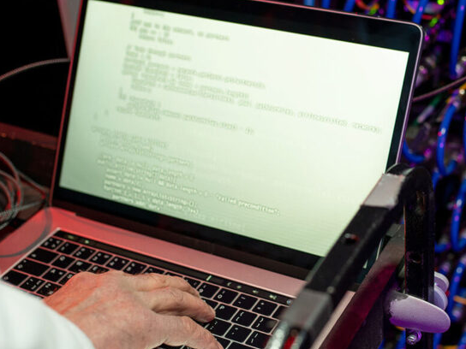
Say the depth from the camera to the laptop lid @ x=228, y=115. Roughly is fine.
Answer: 85 centimetres
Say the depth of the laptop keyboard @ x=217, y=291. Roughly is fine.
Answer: 83 centimetres
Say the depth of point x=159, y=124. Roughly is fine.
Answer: 88 centimetres
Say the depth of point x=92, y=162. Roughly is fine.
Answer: 92 centimetres
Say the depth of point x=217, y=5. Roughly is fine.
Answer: 85 centimetres
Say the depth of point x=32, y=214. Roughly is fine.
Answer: 98 centimetres
